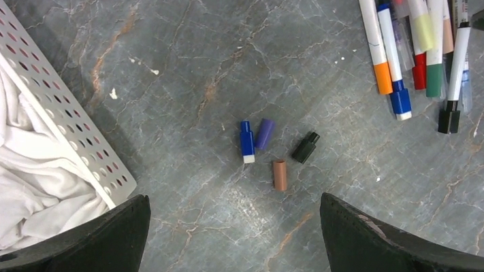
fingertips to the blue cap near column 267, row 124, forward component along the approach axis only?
5.3 inches
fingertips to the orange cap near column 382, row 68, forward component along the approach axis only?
6.7 inches
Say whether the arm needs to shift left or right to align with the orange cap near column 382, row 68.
Right
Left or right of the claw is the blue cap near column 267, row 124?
Right
